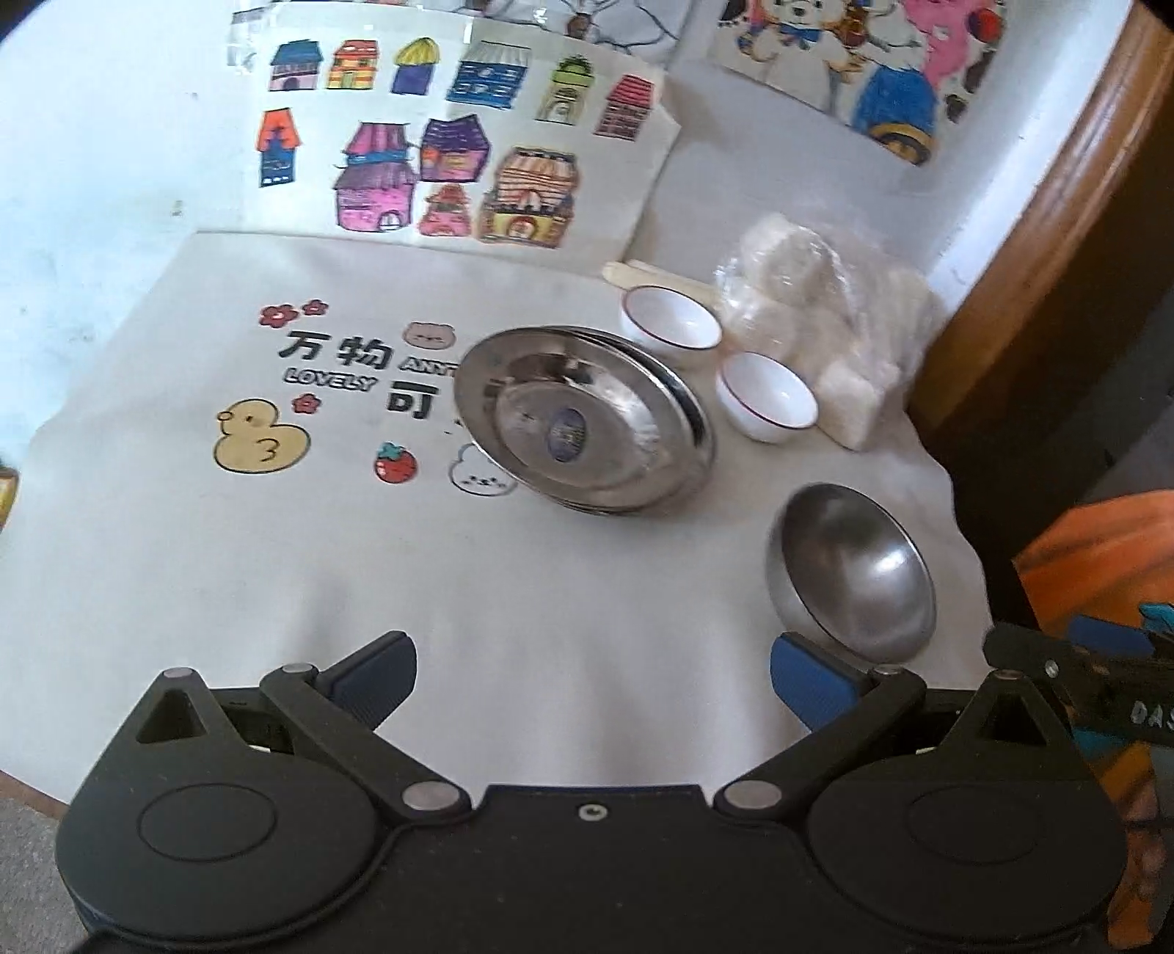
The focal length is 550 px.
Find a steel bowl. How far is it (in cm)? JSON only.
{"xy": [837, 551], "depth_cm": 34.2}
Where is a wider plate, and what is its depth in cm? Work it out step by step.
Pixel: (564, 412)
Edges: (461, 364), (690, 475)
Apparent size = sqrt((690 - 461)**2 + (475 - 364)**2) = 254 px
Physical size ~ 16.2 cm
Distance = focal length * physical size / apparent size = 550 * 16.2 / 254 = 35.1 cm
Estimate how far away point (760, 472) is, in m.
0.41
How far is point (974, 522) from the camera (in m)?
0.61
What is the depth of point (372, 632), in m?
0.26
